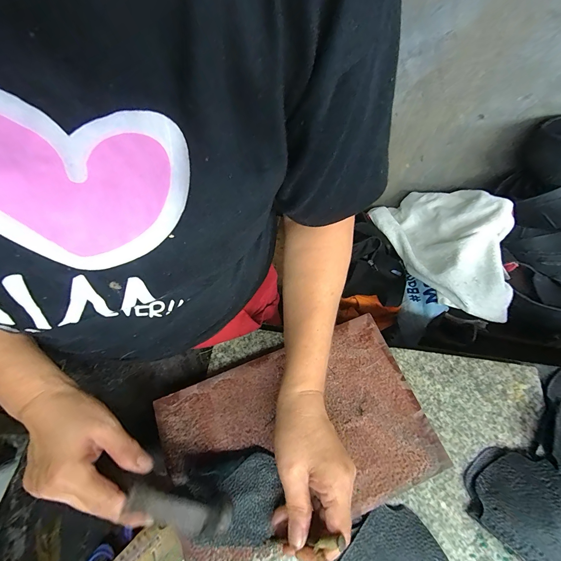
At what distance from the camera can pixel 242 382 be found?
0.342m

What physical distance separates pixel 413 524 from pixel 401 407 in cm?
10.8

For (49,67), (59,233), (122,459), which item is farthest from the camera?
(122,459)

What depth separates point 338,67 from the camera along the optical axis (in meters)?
0.149

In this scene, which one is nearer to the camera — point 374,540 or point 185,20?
point 185,20

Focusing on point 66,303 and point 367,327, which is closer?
point 66,303

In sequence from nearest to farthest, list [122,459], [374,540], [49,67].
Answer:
[49,67]
[122,459]
[374,540]

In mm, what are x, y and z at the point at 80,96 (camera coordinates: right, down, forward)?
(-89, -81, 129)

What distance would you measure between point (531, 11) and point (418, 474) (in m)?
0.644

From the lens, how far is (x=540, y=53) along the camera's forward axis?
0.497m

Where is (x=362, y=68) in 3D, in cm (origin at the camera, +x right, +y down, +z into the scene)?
(4.5, -11.6, 16.1)

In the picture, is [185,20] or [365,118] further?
[365,118]

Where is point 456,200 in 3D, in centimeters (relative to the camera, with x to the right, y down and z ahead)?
(38.3, -17.4, 63.6)

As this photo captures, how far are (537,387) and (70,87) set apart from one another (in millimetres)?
509

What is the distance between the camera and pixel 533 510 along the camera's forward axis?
28.8 cm

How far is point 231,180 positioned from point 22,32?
0.100 m

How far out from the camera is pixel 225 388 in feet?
1.112

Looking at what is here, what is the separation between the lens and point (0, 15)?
10.6 cm

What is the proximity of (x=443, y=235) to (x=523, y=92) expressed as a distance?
28.4 cm

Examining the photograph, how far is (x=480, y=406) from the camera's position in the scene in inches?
13.70

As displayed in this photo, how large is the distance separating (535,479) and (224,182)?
1.359 feet

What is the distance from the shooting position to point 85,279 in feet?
0.660

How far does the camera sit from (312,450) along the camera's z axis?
0.244 m
